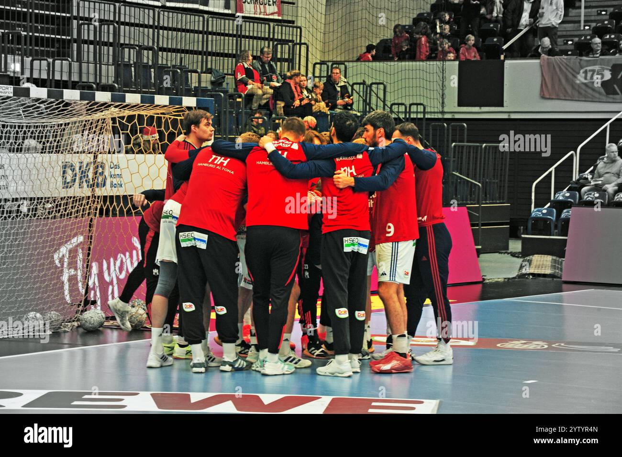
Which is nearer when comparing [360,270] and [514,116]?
[360,270]

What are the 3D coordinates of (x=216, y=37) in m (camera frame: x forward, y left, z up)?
(19.92, 2.38, 4.78)

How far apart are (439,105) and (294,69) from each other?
4.62 meters

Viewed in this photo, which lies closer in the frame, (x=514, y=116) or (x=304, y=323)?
(x=304, y=323)

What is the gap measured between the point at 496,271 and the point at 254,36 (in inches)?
371

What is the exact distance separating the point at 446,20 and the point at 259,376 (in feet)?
61.9

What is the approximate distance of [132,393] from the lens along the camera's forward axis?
6.32 meters

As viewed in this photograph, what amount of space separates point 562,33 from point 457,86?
4.38 m

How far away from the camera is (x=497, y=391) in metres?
6.58

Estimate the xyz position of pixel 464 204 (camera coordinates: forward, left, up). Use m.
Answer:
(18.39, -3.55, 0.55)

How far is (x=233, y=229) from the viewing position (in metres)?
7.18

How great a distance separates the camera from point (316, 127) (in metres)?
16.7

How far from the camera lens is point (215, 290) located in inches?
277

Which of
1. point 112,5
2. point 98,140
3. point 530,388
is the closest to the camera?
point 530,388

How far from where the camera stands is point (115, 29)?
15.2 meters

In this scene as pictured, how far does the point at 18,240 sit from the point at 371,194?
4385mm

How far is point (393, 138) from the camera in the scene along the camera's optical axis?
310 inches

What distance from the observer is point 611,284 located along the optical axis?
1396 cm

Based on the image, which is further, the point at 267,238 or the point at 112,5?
the point at 112,5

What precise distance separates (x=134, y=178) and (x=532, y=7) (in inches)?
663

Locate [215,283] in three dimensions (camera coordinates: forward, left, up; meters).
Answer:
(7.04, 0.84, -0.49)

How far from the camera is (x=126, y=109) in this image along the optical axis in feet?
33.1

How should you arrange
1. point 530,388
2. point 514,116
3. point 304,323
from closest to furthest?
point 530,388 → point 304,323 → point 514,116
